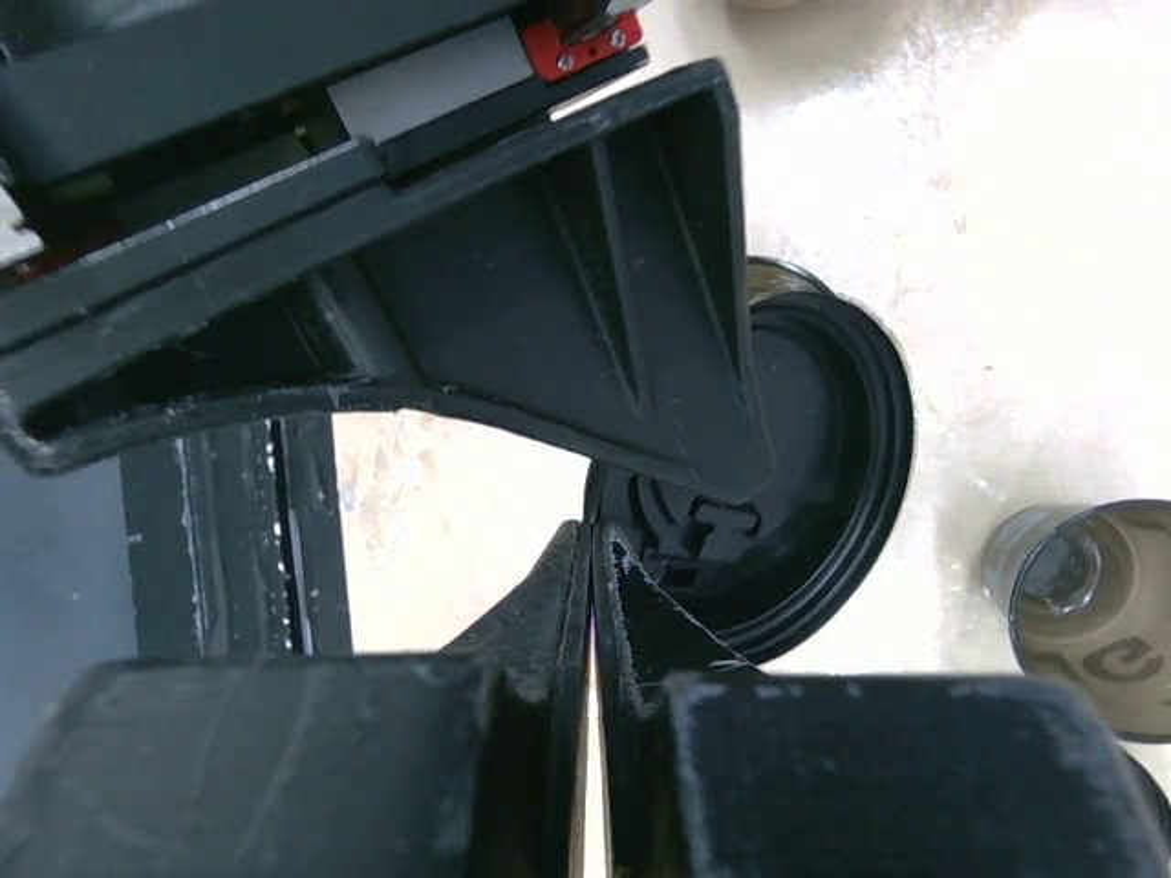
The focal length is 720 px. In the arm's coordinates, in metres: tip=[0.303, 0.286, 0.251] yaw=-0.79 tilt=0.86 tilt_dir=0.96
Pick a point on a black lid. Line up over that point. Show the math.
Black lid: at (762, 567)
Spot straight below the gripper: (690, 467)
Offset right in the image ≈ 0.035 m
Offset up in the image ≈ -0.017 m
Image right, in the arm's axes = (cos(yaw), sin(yaw)) = (cos(-0.79), sin(-0.79)) = (0.704, -0.710)
Image up, in the arm's axes = (-sin(yaw), cos(yaw)) = (0.710, 0.704)
Move = offset right × image right + offset up × image up = 0.035 × (0.704, -0.710) + (-0.017) × (0.710, 0.704) = (0.013, -0.037) m
Target = tip + move = (0.303, 0.286) + (0.013, -0.037) = (0.316, 0.249) m
Length of the move = √(0.013² + (-0.037)²) = 0.039 m
Already lined up (within 0.02 m)? 0.039 ≥ 0.02, so no
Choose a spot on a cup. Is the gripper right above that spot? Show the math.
Cup: at (1074, 577)
Spot straight below the gripper: (690, 467)
Offset right in the image ≈ 0.185 m
Offset up in the image ≈ -0.051 m
Image right, in the arm's axes = (cos(yaw), sin(yaw)) = (cos(-0.79), sin(-0.79)) = (0.704, -0.710)
Image up, in the arm's axes = (-sin(yaw), cos(yaw)) = (0.710, 0.704)
Move = offset right × image right + offset up × image up = 0.185 × (0.704, -0.710) + (-0.051) × (0.710, 0.704) = (0.094, -0.167) m
Target = tip + move = (0.303, 0.286) + (0.094, -0.167) = (0.397, 0.119) m
Length of the move = √(0.094² + (-0.167)²) = 0.192 m
Lined up (within 0.02 m)? 0.192 ≥ 0.02, so no
